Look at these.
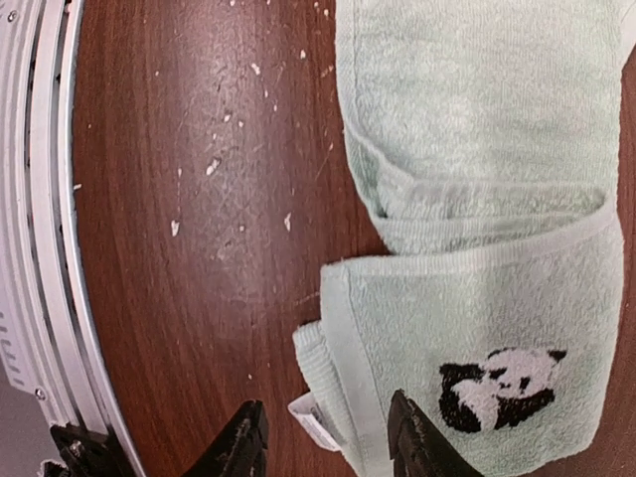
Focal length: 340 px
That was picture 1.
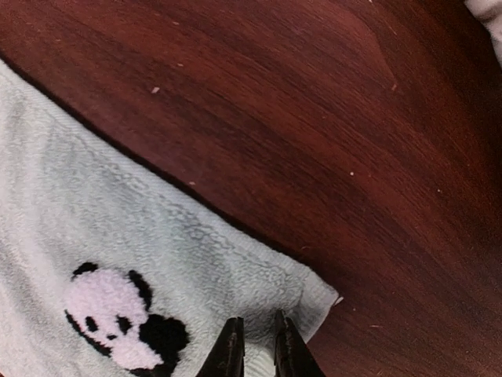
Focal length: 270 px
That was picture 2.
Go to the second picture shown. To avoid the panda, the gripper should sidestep right.
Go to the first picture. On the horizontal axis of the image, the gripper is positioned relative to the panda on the left.
